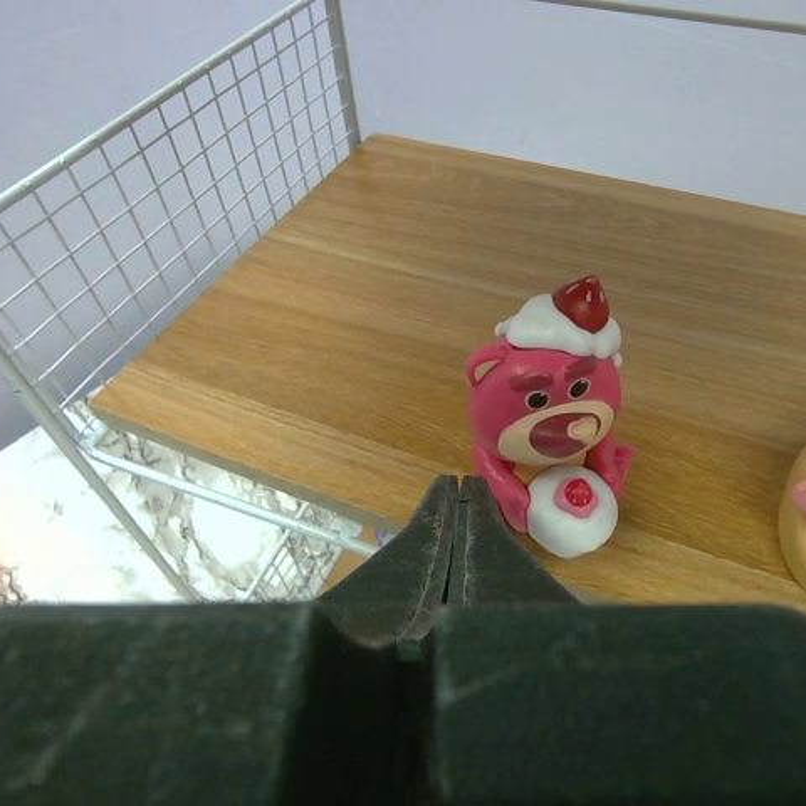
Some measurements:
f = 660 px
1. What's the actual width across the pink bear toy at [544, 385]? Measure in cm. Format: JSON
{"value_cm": 3.3}
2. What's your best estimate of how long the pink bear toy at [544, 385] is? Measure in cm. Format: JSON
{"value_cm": 6.1}
